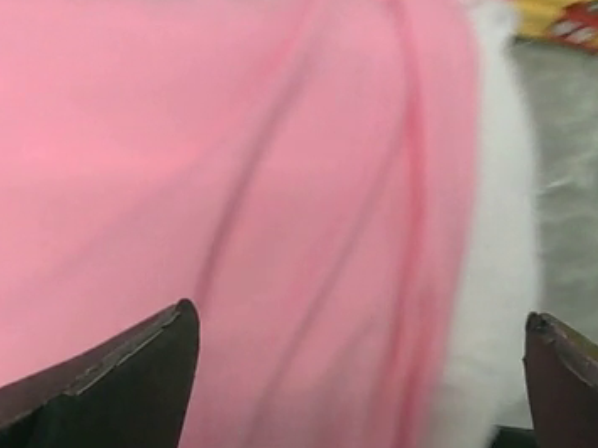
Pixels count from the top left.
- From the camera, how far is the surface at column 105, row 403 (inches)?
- About 4.2 inches.
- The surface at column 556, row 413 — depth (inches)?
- 4.7 inches or so.
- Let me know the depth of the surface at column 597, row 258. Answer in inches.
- Estimated at 20.2 inches.
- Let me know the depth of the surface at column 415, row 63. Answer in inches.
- About 10.5 inches.
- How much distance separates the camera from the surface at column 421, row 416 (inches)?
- I'd say 9.5 inches.
